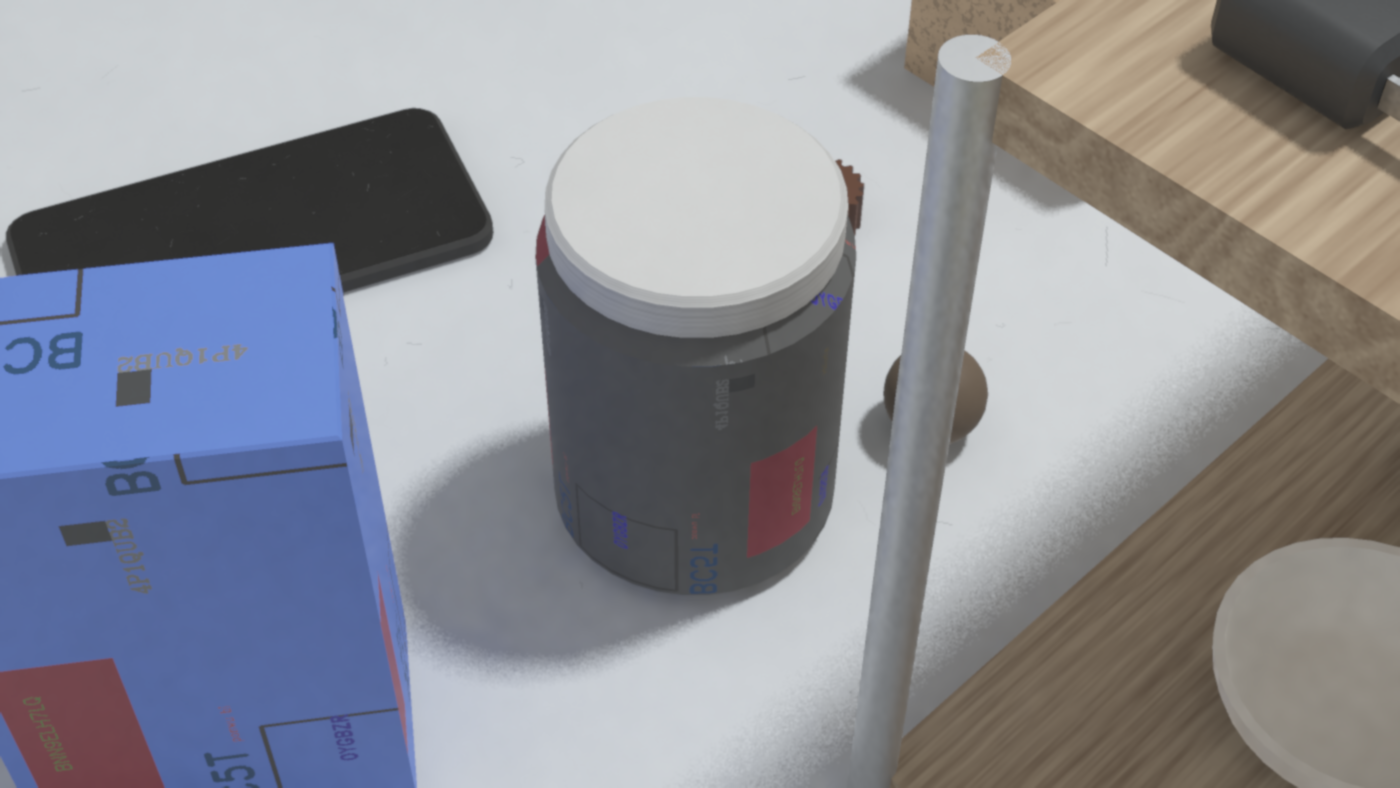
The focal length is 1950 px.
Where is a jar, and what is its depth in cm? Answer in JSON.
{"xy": [695, 341], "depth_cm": 49.3}
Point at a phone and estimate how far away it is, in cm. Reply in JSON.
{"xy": [279, 199], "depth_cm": 67.3}
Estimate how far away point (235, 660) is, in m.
0.466
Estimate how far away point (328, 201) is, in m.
0.673
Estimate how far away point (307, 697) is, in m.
0.483
